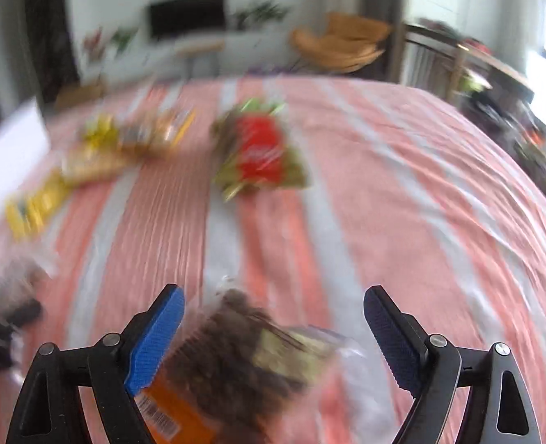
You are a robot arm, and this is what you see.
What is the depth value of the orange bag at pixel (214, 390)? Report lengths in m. ~0.105 metres
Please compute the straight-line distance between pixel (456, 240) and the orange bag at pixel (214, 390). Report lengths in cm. ~21.9 centimetres
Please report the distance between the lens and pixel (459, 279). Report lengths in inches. ~6.2 inches
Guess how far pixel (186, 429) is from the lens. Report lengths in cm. ~9.6 centimetres
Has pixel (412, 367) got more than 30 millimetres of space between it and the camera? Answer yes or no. yes
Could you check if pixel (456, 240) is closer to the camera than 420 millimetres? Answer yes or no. yes
